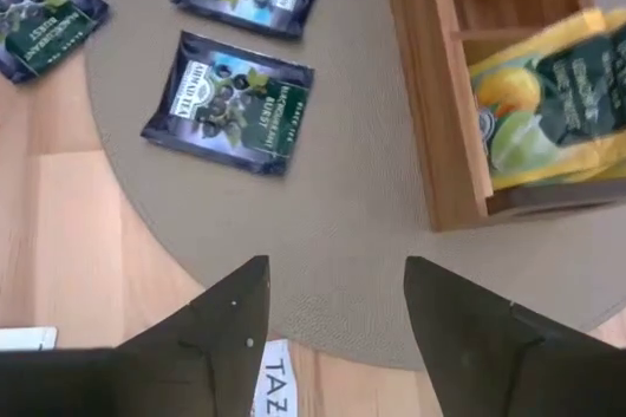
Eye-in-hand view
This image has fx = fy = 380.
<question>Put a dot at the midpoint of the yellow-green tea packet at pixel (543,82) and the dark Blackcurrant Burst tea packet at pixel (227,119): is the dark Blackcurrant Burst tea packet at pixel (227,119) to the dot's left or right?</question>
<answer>left</answer>
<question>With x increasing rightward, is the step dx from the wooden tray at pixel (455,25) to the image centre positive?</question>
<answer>no</answer>
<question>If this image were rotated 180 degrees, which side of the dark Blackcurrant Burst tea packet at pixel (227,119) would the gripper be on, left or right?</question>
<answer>left</answer>
